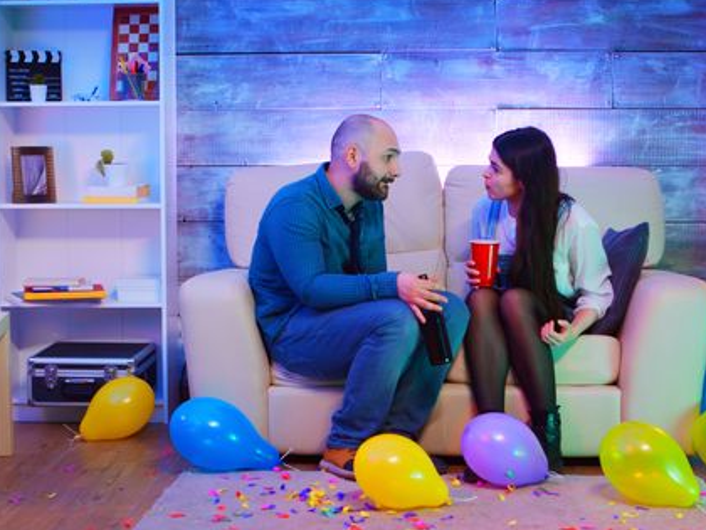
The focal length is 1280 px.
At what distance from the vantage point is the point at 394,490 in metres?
3.03

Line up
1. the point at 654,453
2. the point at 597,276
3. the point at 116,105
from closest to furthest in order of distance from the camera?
the point at 654,453 → the point at 597,276 → the point at 116,105

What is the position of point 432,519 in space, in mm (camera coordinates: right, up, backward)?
(188, -598, -3030)

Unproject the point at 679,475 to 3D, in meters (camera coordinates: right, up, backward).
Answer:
(0.77, -0.50, -3.06)

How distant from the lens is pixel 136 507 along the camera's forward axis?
3.23 metres

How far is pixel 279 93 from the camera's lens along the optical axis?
4.47m

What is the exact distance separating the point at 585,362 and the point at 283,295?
2.85ft

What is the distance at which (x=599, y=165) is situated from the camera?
444cm

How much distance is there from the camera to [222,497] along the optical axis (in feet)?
10.6

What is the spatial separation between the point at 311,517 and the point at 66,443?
1.28 meters

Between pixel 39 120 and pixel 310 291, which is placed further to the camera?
pixel 39 120

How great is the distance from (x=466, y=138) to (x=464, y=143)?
18 mm

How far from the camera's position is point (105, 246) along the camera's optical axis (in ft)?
15.1

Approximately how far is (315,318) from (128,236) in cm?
132

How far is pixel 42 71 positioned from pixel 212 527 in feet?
6.81

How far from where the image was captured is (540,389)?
137 inches

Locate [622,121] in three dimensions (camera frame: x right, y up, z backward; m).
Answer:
(0.93, 0.49, -4.44)

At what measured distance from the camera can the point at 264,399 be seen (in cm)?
364

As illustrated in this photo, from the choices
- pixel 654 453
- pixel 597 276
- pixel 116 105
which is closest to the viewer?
pixel 654 453

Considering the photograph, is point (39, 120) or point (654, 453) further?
point (39, 120)

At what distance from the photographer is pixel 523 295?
352 cm

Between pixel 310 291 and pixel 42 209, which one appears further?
pixel 42 209

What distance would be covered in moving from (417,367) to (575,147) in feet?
4.29
